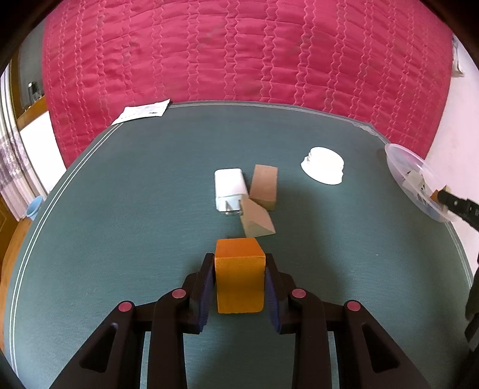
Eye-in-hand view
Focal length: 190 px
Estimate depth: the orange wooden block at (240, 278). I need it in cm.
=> Approximately 10.3cm.
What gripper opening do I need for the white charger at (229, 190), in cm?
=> Approximately 3.0cm.
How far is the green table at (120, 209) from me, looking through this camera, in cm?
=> Approximately 17.5cm.
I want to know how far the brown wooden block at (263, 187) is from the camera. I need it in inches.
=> Approximately 7.4in.
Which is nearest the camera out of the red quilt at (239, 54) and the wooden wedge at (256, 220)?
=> The wooden wedge.
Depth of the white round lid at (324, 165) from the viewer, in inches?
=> Approximately 8.5in.
